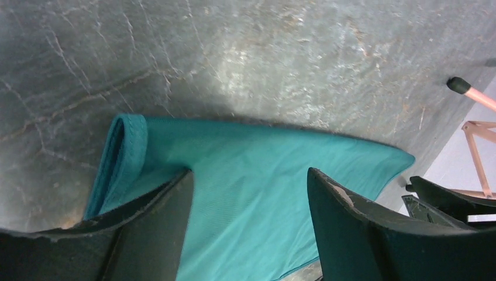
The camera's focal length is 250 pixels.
(1) Should the jaws be shifted right to match up with the rolled hem at [125, 147]?
Solution: No.
